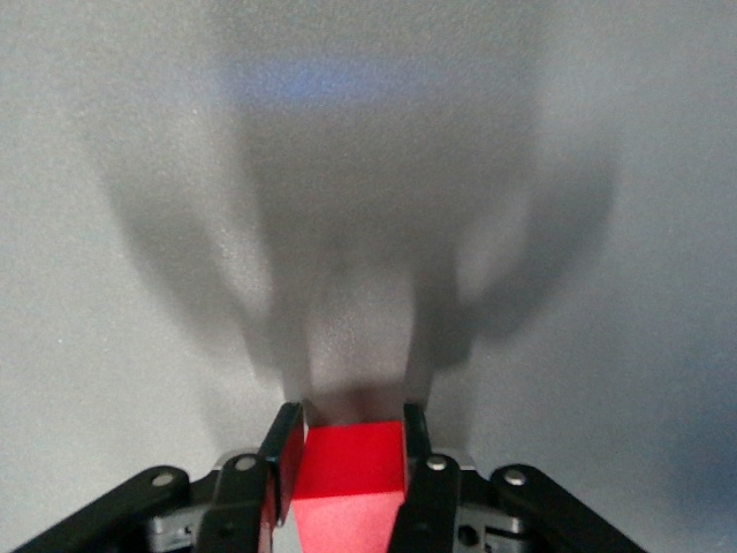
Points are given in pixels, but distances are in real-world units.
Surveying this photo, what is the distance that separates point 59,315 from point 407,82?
0.121m

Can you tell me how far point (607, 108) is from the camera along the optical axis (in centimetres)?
11.9

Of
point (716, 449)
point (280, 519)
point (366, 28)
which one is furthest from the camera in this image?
point (716, 449)

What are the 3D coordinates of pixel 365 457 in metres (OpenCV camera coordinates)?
(-0.002, 0.057, 0.142)

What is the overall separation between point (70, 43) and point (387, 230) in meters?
0.089

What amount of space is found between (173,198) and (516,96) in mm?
95

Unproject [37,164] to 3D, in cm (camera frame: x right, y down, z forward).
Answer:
(-8.5, -2.9, 11.2)

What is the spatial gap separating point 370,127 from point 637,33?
71mm

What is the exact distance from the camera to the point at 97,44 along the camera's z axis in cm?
10.2

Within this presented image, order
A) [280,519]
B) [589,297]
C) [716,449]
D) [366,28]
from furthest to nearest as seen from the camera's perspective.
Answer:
[716,449], [589,297], [280,519], [366,28]

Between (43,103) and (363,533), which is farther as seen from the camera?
(363,533)

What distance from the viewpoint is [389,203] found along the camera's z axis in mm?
126

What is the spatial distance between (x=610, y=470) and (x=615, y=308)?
8.4 centimetres

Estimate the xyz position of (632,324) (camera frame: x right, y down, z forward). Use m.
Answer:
(0.090, 0.016, 0.153)

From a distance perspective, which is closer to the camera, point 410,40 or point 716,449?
point 410,40

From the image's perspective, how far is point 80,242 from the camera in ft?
0.403

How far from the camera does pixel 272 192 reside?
0.400 feet

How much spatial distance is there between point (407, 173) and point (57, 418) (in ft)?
0.466

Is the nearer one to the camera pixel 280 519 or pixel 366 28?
pixel 366 28

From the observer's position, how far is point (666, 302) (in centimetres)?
15.0

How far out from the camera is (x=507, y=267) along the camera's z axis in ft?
0.456

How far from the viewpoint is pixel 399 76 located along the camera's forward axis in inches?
4.37

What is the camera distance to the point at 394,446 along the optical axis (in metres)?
0.146
